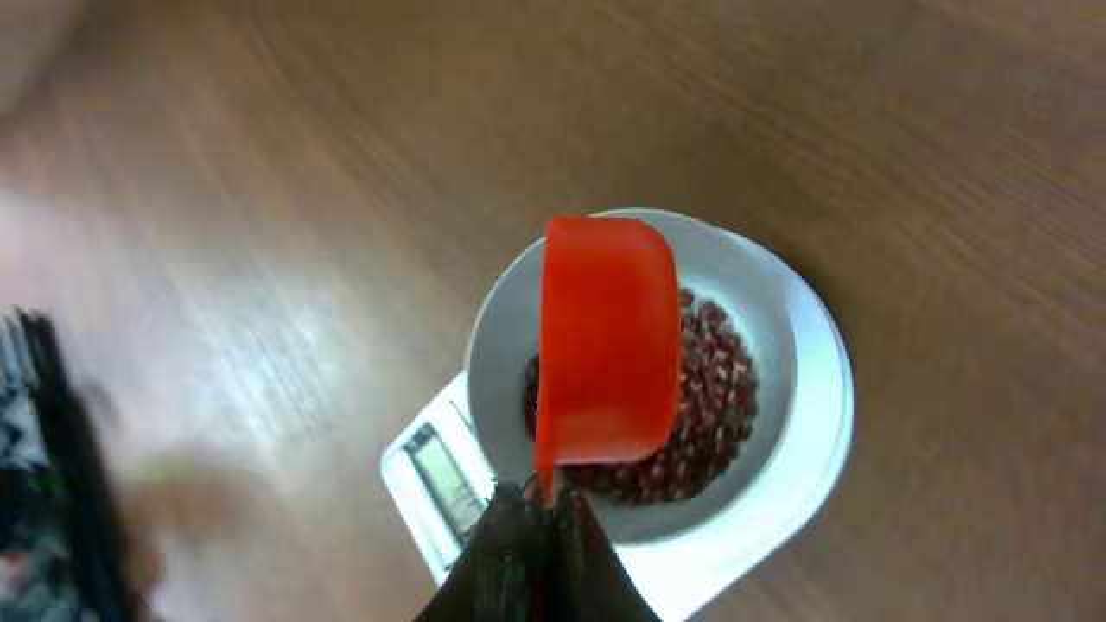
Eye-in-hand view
Q1. If a crop mistakenly cut the part of the bowl at (719, 270) out of the photo, which half was removed, right or left? Return JSON.
A1. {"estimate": "right"}

Q2. Where would the bowl at (719, 270) land, bottom or top, once the image is given a quarter-turn counterclockwise? Return JSON.
A2. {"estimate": "top"}

